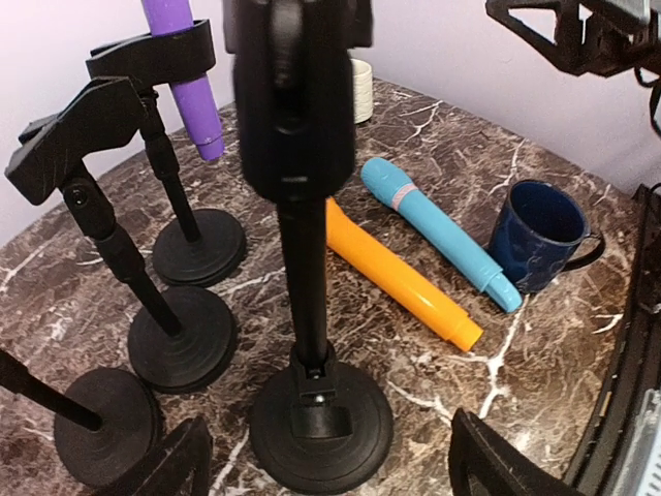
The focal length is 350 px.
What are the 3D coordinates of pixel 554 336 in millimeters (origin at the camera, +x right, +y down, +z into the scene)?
(229, 85, 290)

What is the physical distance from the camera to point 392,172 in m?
0.390

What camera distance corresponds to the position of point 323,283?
9.8 cm

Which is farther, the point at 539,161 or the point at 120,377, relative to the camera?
the point at 539,161

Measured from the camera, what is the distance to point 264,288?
345 mm

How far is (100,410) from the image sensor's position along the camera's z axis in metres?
0.241

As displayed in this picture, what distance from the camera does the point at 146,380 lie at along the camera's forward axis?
266mm

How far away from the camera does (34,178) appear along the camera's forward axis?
130 mm

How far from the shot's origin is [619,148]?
45.3cm

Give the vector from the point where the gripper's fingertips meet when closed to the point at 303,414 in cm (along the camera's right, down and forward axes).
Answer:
(-1.0, 1.1, 3.7)

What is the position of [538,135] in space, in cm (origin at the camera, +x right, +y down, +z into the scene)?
(41.3, -21.6, 56.5)

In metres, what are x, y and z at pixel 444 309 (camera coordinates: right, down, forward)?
(0.105, 0.051, 0.288)

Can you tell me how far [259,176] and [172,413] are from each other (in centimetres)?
27.6

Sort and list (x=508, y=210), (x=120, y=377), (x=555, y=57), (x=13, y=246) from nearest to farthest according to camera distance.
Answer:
(x=555, y=57) → (x=120, y=377) → (x=508, y=210) → (x=13, y=246)

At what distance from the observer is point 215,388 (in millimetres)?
278

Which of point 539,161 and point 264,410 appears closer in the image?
point 264,410

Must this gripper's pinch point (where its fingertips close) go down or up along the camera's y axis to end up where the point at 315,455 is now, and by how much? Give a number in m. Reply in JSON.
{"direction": "down", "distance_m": 0.095}

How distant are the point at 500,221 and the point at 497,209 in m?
0.106

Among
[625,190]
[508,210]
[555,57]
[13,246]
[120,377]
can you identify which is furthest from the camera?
[625,190]

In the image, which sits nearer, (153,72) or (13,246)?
(153,72)

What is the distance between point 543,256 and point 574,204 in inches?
3.03

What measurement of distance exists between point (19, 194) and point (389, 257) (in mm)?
566

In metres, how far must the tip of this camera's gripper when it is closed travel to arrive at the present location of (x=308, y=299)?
0.041

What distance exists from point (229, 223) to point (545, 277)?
0.337m

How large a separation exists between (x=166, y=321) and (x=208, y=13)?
53.6 centimetres

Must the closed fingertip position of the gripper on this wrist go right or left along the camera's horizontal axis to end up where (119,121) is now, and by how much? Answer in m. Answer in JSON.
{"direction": "left", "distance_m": 0.104}

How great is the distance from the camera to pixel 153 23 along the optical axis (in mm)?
196
